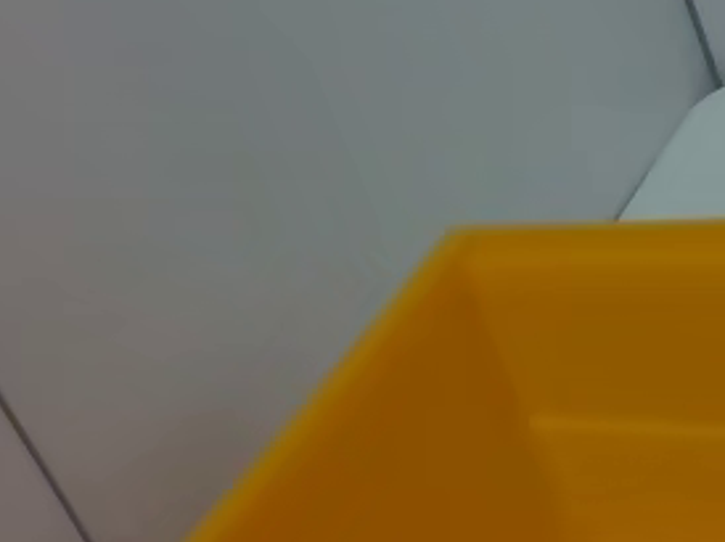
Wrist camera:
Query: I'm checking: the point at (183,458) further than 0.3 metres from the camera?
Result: yes
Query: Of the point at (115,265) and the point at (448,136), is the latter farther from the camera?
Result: yes
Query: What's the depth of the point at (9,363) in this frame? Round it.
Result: approx. 0.42 metres
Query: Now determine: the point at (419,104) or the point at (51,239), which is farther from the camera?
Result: the point at (419,104)
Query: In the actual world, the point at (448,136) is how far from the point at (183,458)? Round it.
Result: approx. 0.17 metres
